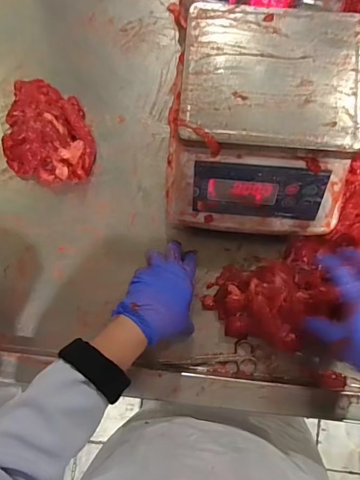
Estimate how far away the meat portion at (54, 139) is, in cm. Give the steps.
Endpoints: (44, 80), (44, 185)
True size ≈ 15.6 cm
Size in the image = 185 − 80 = 105 px
Focal length ≈ 390 px
Depth = focal length × true size / size in the image = 390 × 15.6 / 105 = 57.9 cm
